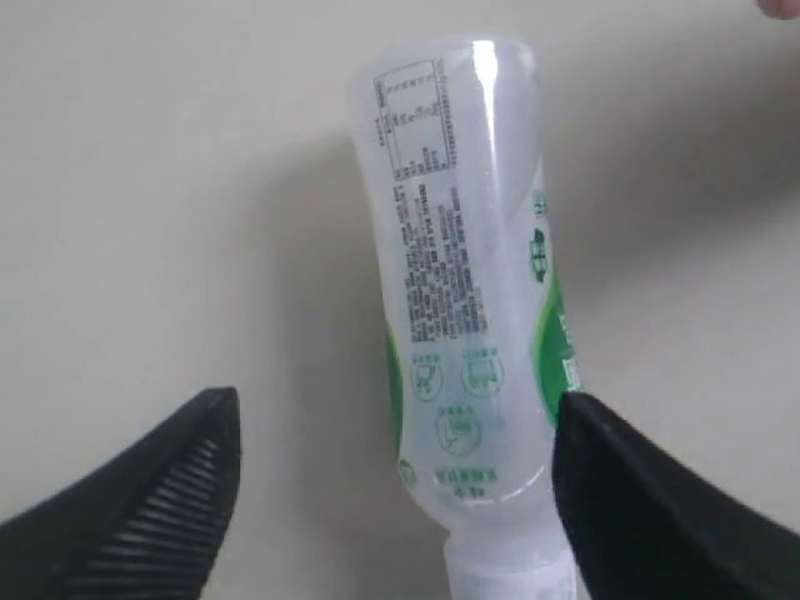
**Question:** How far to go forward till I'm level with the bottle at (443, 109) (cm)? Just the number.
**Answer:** 8.1

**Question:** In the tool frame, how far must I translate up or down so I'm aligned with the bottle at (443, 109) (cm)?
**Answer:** 5.4 up

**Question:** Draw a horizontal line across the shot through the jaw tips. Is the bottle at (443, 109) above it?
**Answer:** yes

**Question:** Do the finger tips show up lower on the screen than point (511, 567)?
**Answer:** no

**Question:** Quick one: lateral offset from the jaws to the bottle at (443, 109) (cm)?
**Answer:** 1.1 right

